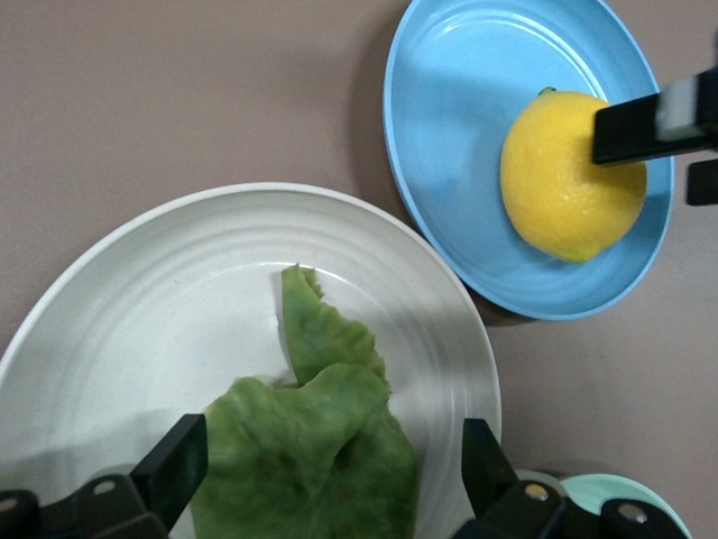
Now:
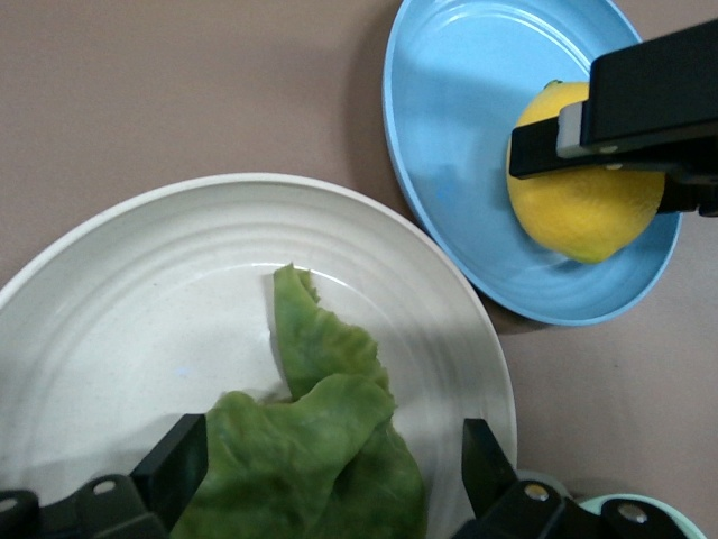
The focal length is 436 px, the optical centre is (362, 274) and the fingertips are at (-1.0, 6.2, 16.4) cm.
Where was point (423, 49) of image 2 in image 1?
[424, 56]
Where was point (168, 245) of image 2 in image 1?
[188, 246]
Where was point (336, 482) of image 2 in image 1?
[336, 457]
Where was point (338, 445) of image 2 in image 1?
[339, 426]
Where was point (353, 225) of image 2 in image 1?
[354, 227]
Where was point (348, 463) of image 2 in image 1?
[347, 441]
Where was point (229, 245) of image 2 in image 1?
[242, 246]
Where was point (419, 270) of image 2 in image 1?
[414, 268]
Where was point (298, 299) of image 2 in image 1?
[304, 295]
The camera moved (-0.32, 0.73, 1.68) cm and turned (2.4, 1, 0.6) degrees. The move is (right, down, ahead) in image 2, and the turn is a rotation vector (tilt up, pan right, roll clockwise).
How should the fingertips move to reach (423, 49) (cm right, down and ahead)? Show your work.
Same point in image 1: (424, 56)
Lens distortion: small
Corrected for the turn = (424, 56) rotated by (-2.4, -1, -0.6) degrees = (413, 78)
Shift in y = 78 − 49 = 29 px
Pixels from centre = 78 − 274 = -196 px
Depth = (focal length × move down − pixels from centre × move ahead) ÷ shift = (436 × 0.73 − (-196) × 1.68) ÷ 29 = (318.28 − (-329.28)) ÷ 29 = 647.56 ÷ 29 = 22.3 cm
Right of the camera = (x − centre x) × depth ÷ focal length = (423 − 362) × 22.3 ÷ 436 = 3.1 cm
Down from the camera = (y − centre y) × depth ÷ focal length = (49 − 274) × 22.3 ÷ 436 = -11.5 cm
From the fingertips = (right, down, depth) − fingertips = (3.1, -11.5, 22.3) − (-1.0, 6.2, 16.4) = (4.1, -17.7, 5.9) cm
Between the fingers? no
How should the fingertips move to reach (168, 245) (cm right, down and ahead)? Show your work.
Same point in image 1: (188, 246)
Lens distortion: small
Corrected for the turn = (188, 246) rotated by (-2.4, -1, -0.6) degrees = (179, 266)
Shift in y = 266 − 245 = 21 px
Pixels from centre = 266 − 274 = -8 px
Depth = (focal length × move down − pixels from centre × move ahead) ÷ shift = (436 × 0.73 − (-8) × 1.68) ÷ 21 = (318.28 − (-13.44)) ÷ 21 = 331.72 ÷ 21 = 15.8 cm
Right of the camera = (x − centre x) × depth ÷ focal length = (168 − 362) × 15.8 ÷ 436 = -7.0 cm
Down from the camera = (y − centre y) × depth ÷ focal length = (245 − 274) × 15.8 ÷ 436 = -1.1 cm
From the fingertips = (right, down, depth) − fingertips = (-7.0, -1.1, 15.8) − (-1.0, 6.2, 16.4) = (-6.0, -7.3, -0.6) cm
Between the fingers? no
